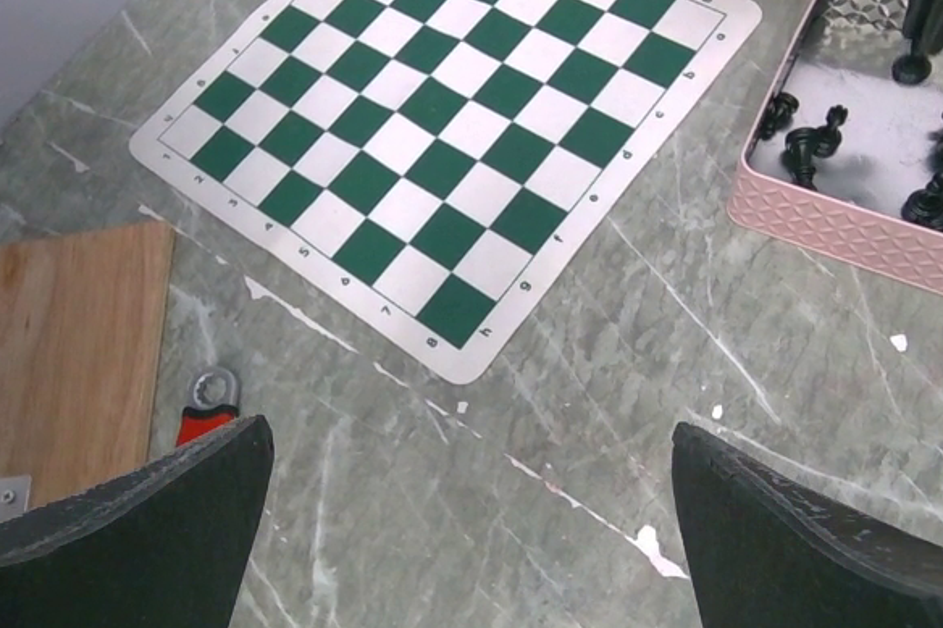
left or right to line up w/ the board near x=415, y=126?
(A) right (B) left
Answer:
(B)
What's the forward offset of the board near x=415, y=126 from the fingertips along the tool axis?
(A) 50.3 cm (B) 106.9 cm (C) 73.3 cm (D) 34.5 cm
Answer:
(D)
